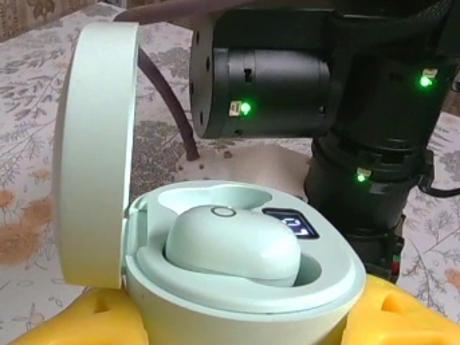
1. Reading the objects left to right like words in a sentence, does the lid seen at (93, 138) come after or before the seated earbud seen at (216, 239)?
Before
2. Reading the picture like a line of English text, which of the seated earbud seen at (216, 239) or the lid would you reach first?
The lid
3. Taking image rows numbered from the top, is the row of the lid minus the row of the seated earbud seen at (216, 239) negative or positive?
Negative
